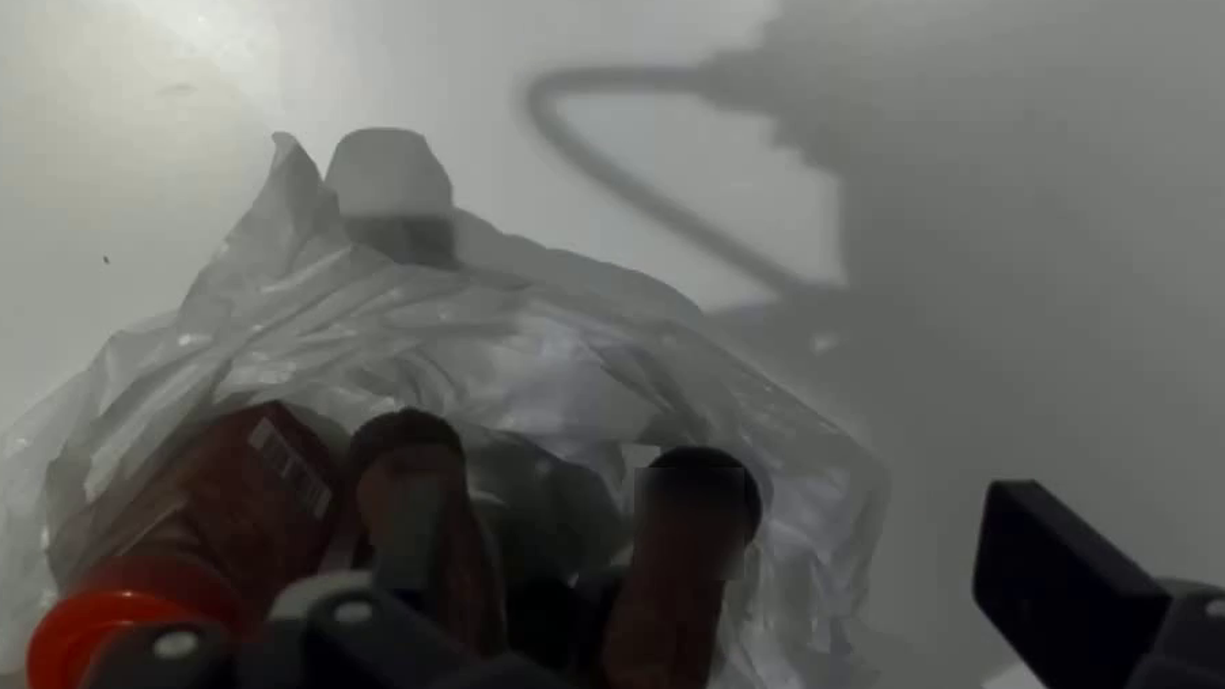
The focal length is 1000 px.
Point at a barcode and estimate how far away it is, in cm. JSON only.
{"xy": [273, 447], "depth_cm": 26.3}
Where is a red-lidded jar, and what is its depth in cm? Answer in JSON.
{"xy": [219, 536], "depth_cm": 22.5}
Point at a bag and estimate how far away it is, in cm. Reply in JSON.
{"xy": [575, 375], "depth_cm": 27.5}
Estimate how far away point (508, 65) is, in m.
0.272
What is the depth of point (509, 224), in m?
0.285
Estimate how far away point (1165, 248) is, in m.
0.289
